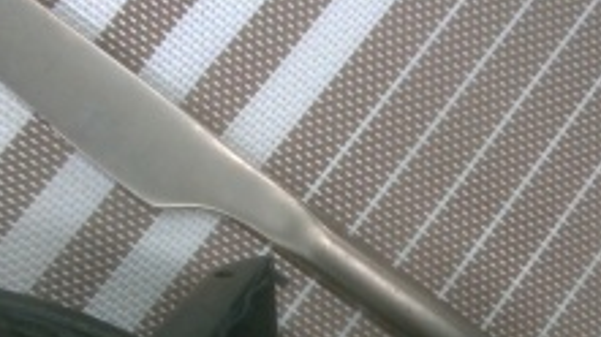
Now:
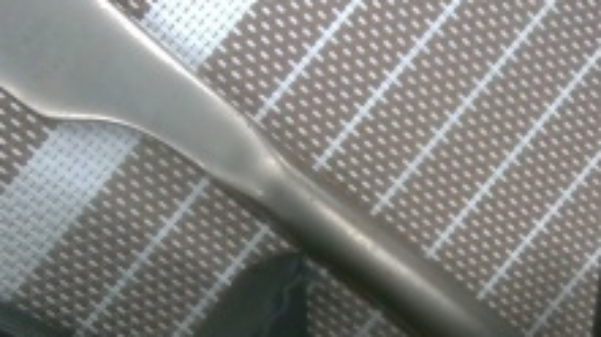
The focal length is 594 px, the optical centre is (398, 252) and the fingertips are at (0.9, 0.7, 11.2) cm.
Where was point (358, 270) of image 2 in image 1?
[384, 311]
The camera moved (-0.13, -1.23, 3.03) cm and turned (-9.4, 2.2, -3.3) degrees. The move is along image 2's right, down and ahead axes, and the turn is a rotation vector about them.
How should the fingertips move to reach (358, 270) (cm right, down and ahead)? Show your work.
Match in image 1: (384, 311)
Lens distortion: small
Corrected for the turn = (384, 311) rotated by (9.4, -2.2, 3.3) degrees = (361, 212)
Parallax in y = 212 - 270 = -58 px
Pixels from centre = 212 - 252 = -40 px
Depth = (focal length * move down - pixels from centre * move ahead) / parallax = (594 * (-1.23) - (-40) * 3.03) / (-58) = (-730.62 - (-121.2)) / (-58) = -609.42 / (-58) = 10.5 cm
Right of the camera = (x - centre x) * depth / focal length = (358 - 398) * 10.5 / 594 = -0.7 cm
Down from the camera = (y - centre y) * depth / focal length = (270 - 252) * 10.5 / 594 = 0.3 cm
From the fingertips = (right, down, depth) - fingertips = (-0.7, 0.3, 10.5) - (0.9, 0.7, 11.2) = (-1.6, -0.4, -0.7) cm
Between the fingers? yes
